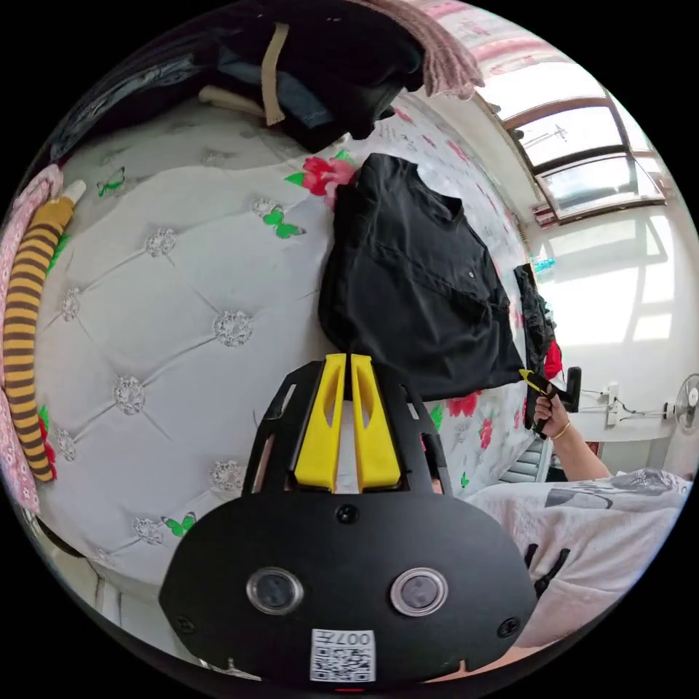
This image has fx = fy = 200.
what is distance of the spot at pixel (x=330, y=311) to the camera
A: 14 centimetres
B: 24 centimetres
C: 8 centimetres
B
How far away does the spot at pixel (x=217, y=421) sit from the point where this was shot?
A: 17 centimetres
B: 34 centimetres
A
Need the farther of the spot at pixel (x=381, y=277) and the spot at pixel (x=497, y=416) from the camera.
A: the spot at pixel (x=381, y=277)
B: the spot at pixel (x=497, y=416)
B
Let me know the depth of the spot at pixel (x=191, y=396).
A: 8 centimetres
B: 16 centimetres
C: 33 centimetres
B
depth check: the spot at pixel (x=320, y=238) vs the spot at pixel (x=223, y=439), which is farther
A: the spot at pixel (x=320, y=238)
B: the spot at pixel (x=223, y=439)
A
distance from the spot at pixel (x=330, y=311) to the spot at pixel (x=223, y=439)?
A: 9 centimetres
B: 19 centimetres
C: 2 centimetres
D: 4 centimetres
B
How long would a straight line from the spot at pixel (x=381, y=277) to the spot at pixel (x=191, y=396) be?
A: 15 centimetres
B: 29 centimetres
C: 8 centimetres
B
